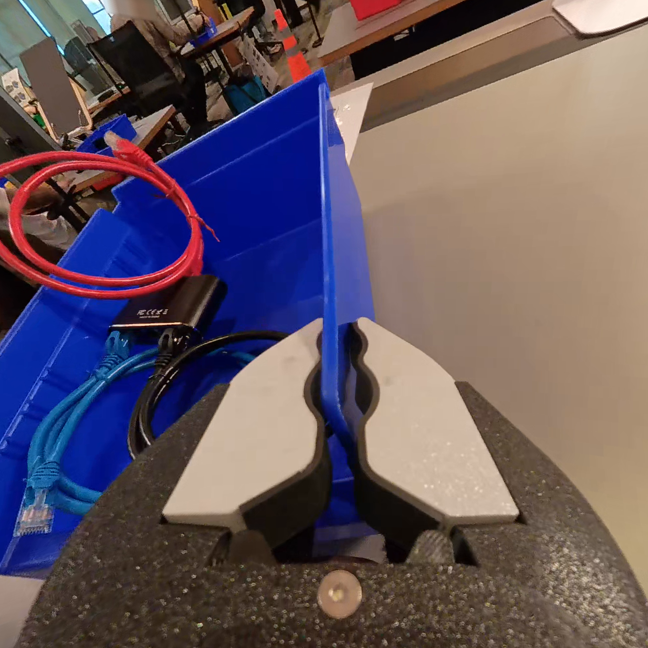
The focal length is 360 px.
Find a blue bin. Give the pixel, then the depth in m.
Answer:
[267, 210], 0.345 m

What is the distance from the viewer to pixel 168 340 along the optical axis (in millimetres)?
245

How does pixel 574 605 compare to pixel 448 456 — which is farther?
pixel 448 456

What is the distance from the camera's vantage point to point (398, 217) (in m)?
0.319

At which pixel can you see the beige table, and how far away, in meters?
(562,270), 0.215 meters

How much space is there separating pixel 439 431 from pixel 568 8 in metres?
0.592

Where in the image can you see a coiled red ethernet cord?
[86, 220]

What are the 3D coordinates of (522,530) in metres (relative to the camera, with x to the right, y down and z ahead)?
(0.034, 0.036, 0.057)

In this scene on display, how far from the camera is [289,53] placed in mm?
3101

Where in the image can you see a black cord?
(174, 367)

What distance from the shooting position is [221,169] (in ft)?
1.062

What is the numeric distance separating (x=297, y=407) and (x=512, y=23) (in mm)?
625

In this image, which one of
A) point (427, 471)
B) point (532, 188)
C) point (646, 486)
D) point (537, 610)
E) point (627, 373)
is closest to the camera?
point (537, 610)

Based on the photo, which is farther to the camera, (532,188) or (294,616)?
(532,188)

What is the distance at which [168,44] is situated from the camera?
11.018 feet

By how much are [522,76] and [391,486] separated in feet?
1.563

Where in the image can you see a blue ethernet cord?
[68,423]

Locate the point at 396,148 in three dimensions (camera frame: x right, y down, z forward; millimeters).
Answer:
(80, -187, 400)

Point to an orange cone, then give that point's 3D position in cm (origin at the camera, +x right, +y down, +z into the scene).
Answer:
[292, 49], at (-23.8, -217.5, 308.0)

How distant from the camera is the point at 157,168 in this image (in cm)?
29.5

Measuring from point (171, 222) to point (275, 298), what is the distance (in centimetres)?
14.4

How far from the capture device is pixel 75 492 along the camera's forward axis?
18.2 centimetres

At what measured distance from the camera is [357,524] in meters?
0.136
